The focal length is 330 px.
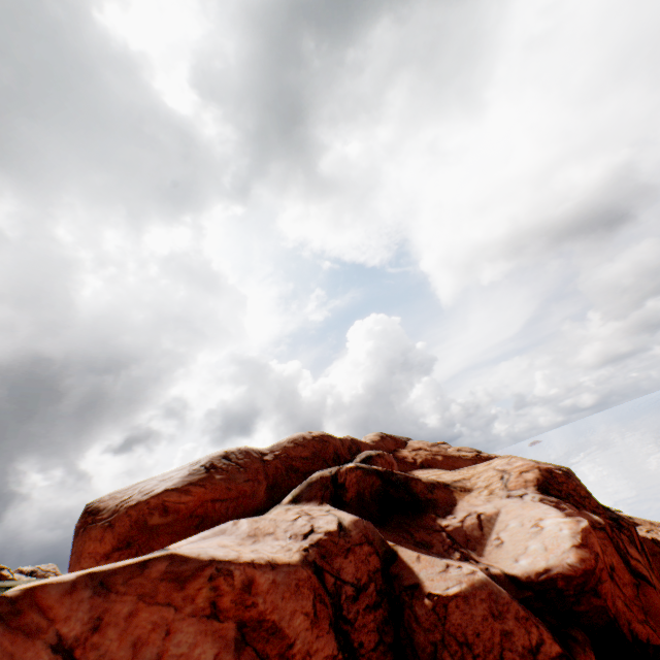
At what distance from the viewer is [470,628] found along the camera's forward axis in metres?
12.3

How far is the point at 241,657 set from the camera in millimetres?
10672

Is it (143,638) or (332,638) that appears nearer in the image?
(143,638)

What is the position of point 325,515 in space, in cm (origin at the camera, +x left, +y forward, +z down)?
(25, 1789, 1004)

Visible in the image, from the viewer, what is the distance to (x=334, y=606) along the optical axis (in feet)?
43.2

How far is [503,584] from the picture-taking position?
48.8ft

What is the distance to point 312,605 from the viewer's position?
12539 mm

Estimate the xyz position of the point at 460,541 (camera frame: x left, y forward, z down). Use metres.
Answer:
(-7.06, 17.86, 11.47)

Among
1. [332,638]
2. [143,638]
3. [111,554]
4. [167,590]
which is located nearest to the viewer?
[143,638]

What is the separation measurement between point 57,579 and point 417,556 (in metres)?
13.7

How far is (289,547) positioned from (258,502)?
992 cm

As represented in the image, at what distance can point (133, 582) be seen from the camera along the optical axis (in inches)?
418

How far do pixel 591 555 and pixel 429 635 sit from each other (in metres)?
8.07

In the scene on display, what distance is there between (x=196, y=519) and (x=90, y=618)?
12.0 metres

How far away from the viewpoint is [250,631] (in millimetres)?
11023

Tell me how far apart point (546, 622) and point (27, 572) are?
114469mm

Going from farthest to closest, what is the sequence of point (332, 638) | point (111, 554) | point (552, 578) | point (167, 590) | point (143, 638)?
point (111, 554) → point (552, 578) → point (332, 638) → point (167, 590) → point (143, 638)

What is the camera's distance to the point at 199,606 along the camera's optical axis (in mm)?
11125

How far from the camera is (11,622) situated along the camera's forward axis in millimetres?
8297

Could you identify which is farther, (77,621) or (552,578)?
(552,578)

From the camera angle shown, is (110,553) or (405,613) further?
(110,553)

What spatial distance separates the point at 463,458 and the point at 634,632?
2324 centimetres

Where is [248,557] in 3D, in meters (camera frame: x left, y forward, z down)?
(3.18, 12.79, 8.81)
